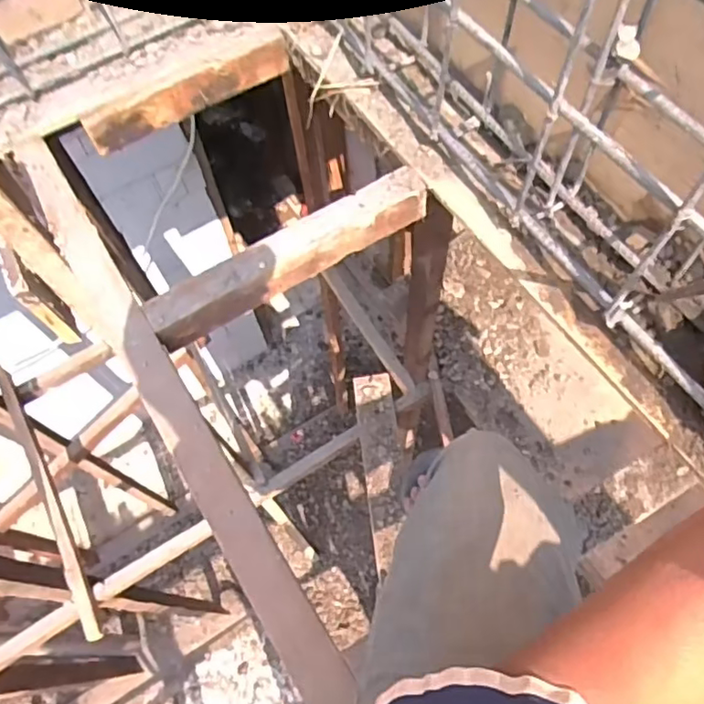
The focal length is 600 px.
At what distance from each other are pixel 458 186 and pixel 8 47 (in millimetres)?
664

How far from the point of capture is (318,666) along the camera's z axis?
1.847 ft

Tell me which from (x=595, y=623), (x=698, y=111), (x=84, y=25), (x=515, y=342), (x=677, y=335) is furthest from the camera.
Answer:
(x=515, y=342)

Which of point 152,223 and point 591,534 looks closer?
point 591,534

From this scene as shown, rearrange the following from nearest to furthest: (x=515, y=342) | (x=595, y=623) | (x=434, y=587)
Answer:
1. (x=595, y=623)
2. (x=434, y=587)
3. (x=515, y=342)

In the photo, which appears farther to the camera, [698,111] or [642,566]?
[698,111]

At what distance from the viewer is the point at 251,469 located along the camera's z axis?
5.820ft

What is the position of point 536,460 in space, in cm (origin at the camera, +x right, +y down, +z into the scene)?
(52.6, 30.9, 170.9)

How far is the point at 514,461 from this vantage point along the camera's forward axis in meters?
0.594

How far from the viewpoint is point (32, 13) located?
856 mm

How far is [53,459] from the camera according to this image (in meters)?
2.160

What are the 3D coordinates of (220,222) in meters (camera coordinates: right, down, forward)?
(-0.577, -0.569, 2.633)

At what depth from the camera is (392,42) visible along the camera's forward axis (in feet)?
2.888

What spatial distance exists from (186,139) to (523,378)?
1433mm

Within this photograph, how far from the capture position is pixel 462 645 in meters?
0.475

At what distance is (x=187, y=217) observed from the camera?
8.232 feet

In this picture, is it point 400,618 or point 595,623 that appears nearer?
point 595,623

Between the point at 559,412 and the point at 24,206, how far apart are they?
4.792 ft

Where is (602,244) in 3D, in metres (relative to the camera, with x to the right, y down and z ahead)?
(0.300, -0.129, 0.718)

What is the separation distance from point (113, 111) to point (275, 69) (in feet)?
0.867

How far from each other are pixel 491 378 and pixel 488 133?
1.113 m

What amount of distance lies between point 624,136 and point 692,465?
1.203 ft

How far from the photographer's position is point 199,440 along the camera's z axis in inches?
26.07
